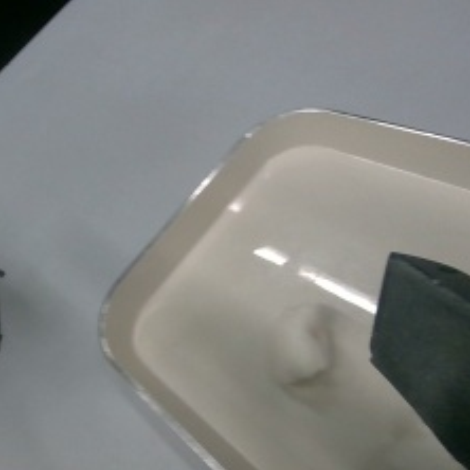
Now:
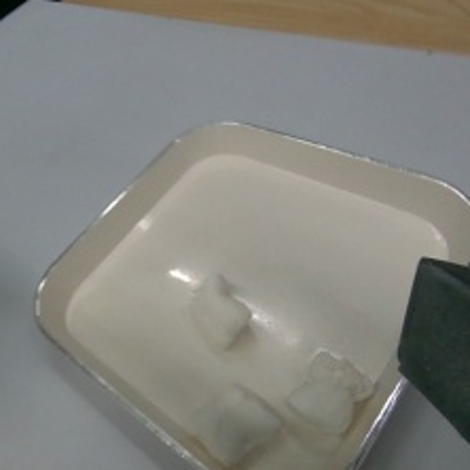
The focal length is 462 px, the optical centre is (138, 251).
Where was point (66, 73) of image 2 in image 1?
[128, 61]
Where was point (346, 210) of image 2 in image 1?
[460, 211]
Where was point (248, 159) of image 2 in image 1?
[334, 151]
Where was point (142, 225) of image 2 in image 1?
[213, 232]
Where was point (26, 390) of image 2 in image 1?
[94, 416]
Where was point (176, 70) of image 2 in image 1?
[247, 48]
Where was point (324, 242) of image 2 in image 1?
[433, 252]
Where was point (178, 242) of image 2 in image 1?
[254, 252]
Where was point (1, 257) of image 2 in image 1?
[67, 268]
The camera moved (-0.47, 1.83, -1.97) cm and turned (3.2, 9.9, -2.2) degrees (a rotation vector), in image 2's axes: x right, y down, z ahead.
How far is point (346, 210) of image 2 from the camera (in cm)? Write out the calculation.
In image 1: (460, 211)
Lens distortion: small
Without the rotation = (460, 211) rotated by (-3.2, -9.9, 2.2) degrees = (353, 249)
Disparity in y = 249 - 210 = 39 px
Pixels from centre = 249 - 251 = -2 px
Depth = (focal length × move down - pixels from centre × move ahead) / disparity = (462 × 1.83 - (-2) × (-1.97)) / 39 = (845.46 - 3.94) / 39 = 841.52 / 39 = 21.6 cm
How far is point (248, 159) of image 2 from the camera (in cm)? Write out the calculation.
In image 1: (334, 151)
Lens distortion: small
Without the rotation = (334, 151) rotated by (-3.2, -9.9, 2.2) degrees = (247, 188)
Disparity in y = 188 - 159 = 29 px
Pixels from centre = 188 - 251 = -63 px
Depth = (focal length × move down - pixels from centre × move ahead) / disparity = (462 × 1.83 - (-63) × (-1.97)) / 29 = (845.46 - 124.11) / 29 = 721.35 / 29 = 24.9 cm
